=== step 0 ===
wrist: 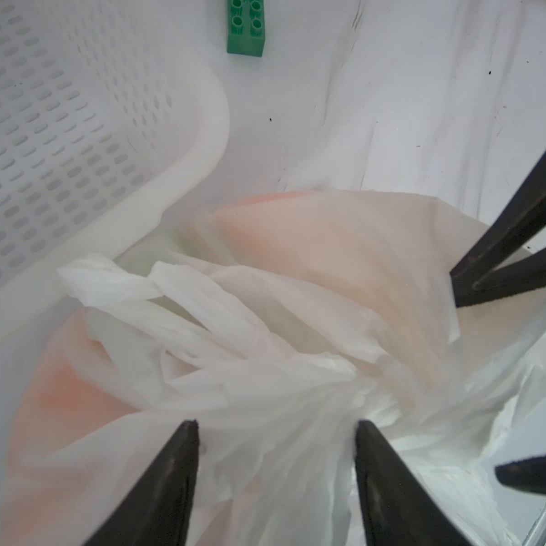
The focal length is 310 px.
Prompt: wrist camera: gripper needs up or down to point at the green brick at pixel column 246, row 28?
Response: up

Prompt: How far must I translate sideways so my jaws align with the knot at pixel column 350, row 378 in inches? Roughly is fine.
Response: right by 1

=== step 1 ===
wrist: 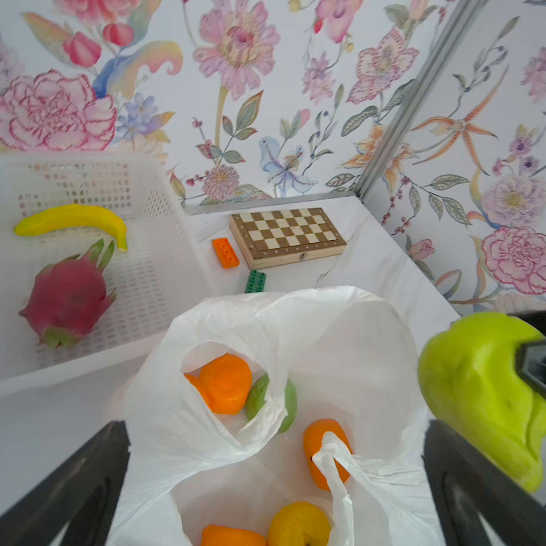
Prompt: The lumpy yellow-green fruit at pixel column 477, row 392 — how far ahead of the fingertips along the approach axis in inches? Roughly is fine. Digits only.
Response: 2

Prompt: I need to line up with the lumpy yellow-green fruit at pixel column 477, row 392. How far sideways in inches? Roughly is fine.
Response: right by 4

